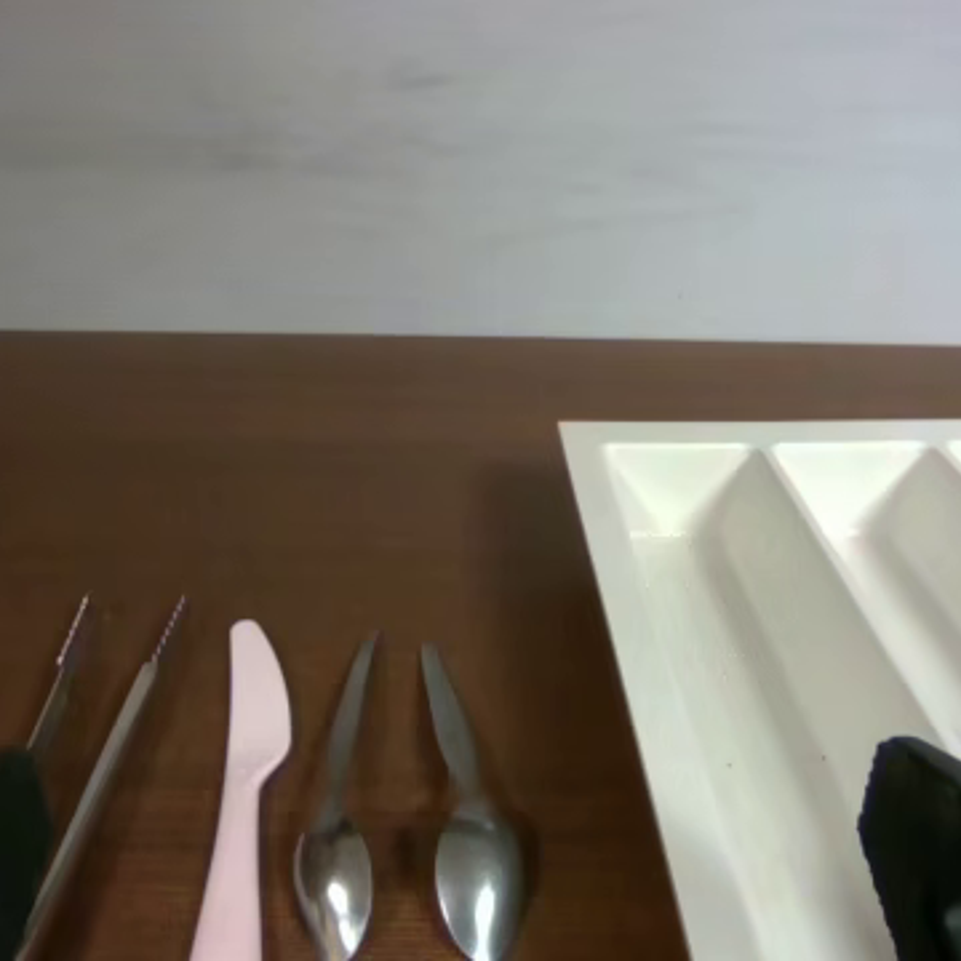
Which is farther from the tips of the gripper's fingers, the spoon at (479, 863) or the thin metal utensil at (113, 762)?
thin metal utensil
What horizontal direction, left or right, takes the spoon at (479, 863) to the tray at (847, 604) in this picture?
right
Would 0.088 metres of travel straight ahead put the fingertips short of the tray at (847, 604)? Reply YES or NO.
YES
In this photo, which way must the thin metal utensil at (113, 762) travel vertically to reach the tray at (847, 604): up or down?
up
